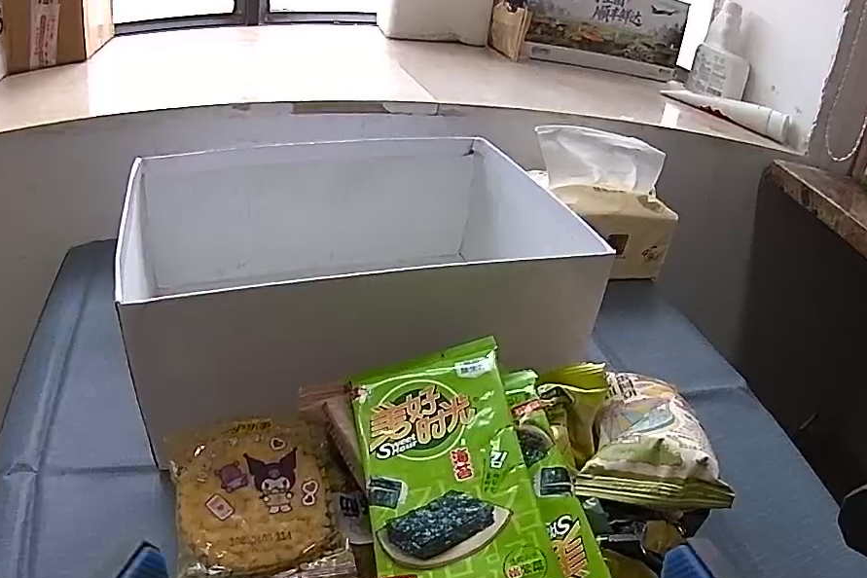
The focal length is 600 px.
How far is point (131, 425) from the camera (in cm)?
35.5
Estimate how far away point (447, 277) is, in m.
0.313
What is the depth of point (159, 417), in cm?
30.5
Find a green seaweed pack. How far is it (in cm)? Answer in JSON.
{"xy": [460, 546], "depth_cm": 23.7}
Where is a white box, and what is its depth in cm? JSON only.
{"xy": [244, 296], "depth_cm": 27.6}
